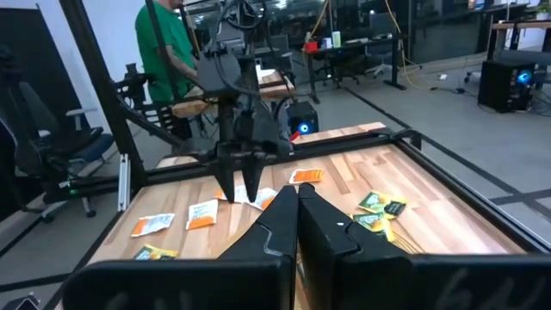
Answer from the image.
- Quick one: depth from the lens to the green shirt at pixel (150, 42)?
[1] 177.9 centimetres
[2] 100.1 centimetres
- 1
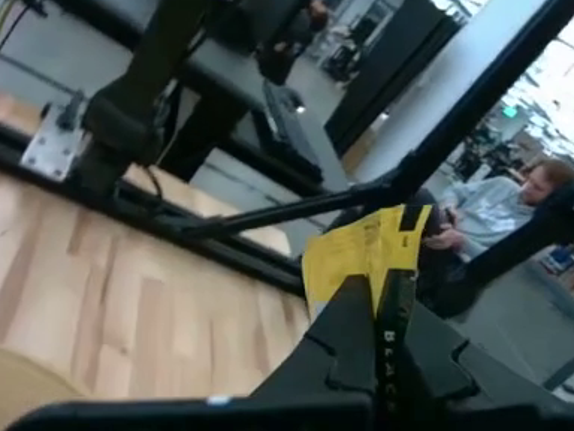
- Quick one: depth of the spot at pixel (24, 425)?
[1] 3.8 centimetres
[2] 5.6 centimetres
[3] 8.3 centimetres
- 1
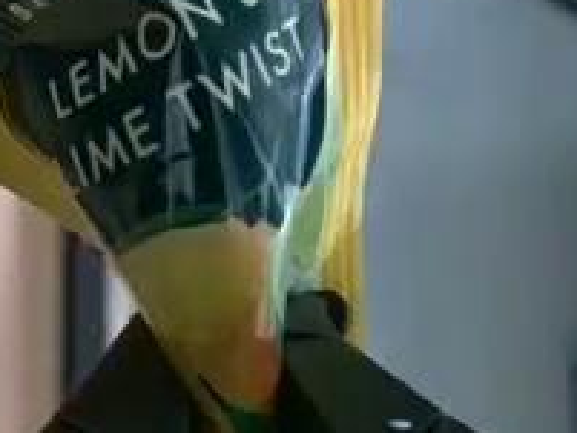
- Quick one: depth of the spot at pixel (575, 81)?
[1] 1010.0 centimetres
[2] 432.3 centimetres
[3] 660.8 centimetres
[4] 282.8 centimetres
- 4
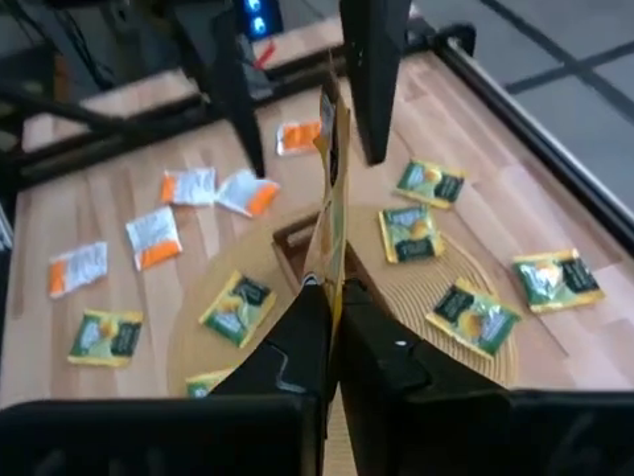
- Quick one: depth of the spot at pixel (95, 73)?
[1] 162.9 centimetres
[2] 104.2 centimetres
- 1
